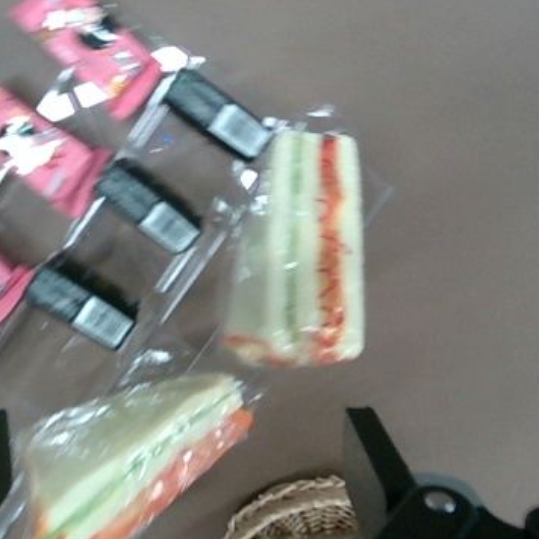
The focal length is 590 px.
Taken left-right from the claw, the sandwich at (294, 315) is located 5 cm right.
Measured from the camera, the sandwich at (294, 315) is 28 cm away.
